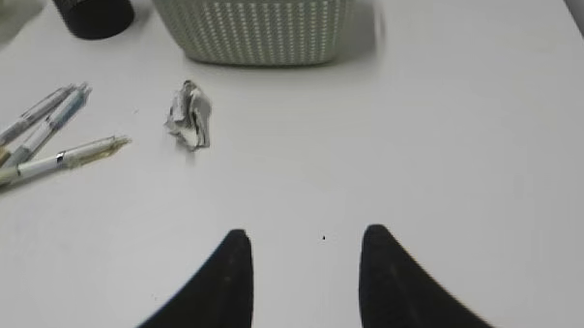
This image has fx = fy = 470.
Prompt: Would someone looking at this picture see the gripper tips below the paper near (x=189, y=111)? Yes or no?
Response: yes

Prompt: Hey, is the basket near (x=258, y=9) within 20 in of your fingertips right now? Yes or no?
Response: yes

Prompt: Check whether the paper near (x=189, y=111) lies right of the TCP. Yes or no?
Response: no

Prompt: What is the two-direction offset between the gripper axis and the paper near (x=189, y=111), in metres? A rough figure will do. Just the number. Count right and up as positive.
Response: -0.10, -0.06

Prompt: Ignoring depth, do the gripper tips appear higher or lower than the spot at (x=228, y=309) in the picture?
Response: higher

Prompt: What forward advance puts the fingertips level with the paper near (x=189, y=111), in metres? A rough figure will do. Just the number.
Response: 0.32

